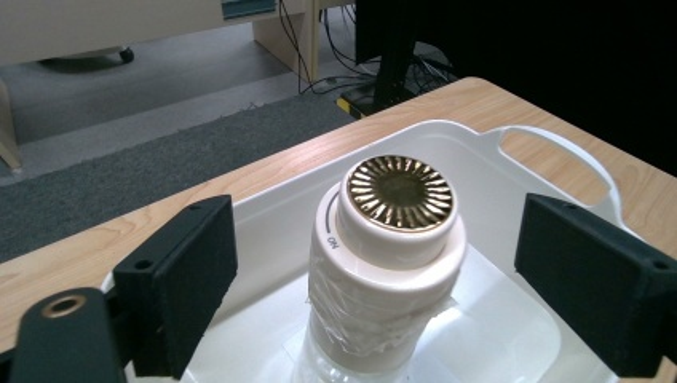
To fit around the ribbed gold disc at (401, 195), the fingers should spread 2.7 cm.
